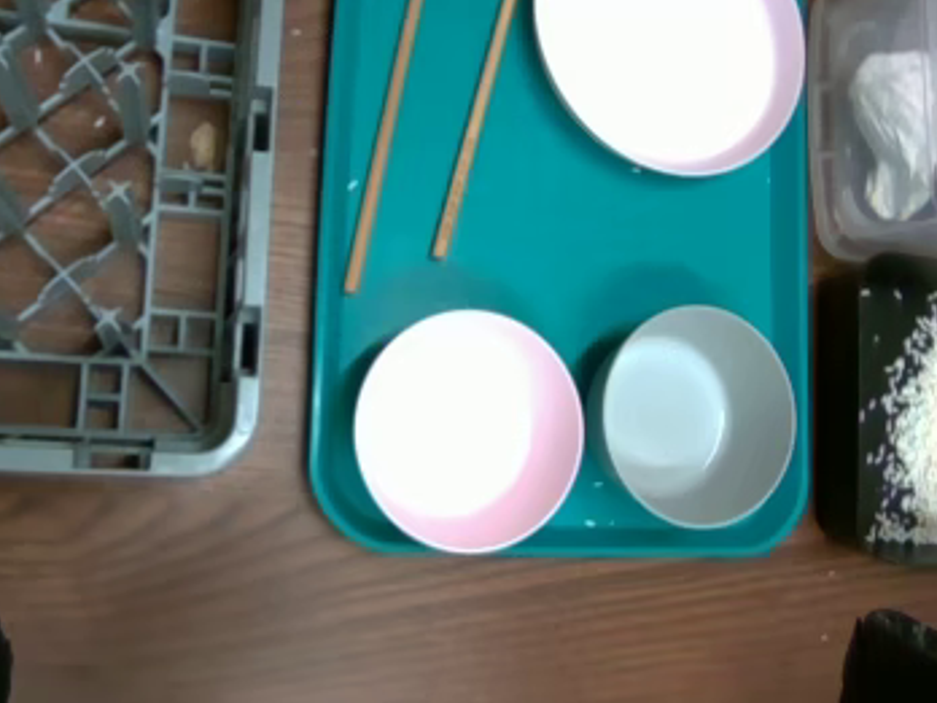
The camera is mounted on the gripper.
Input: Before grasping the pink bowl near column 469, row 399, should you move the gripper right? Answer yes or no.
Output: yes
Input: Before grasping the teal tray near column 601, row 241, should you move the gripper right? Answer yes or no.
Output: yes
Input: Looking at this photo, what's the depth of the pink bowl near column 469, row 399?
Output: approx. 0.464 metres
Input: How far ahead of the fingertips, along the approach axis, is the teal tray?
Output: approx. 0.421 metres
